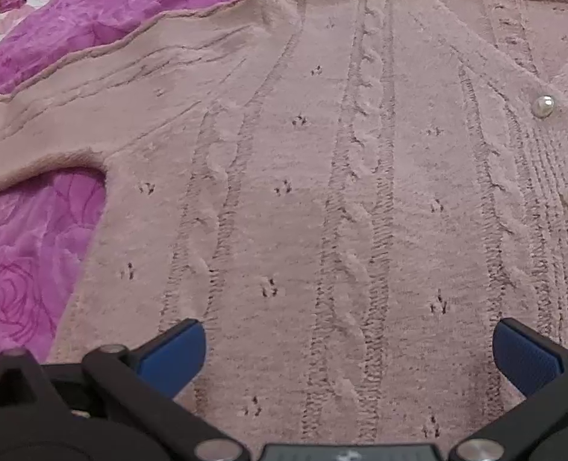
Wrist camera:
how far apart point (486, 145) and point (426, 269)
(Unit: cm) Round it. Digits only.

8

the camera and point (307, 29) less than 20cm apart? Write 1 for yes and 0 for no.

0

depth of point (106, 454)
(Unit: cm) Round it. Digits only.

6

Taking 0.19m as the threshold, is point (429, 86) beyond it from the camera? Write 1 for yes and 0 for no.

1

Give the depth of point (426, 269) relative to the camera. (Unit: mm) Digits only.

177

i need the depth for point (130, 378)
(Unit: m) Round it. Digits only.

0.08

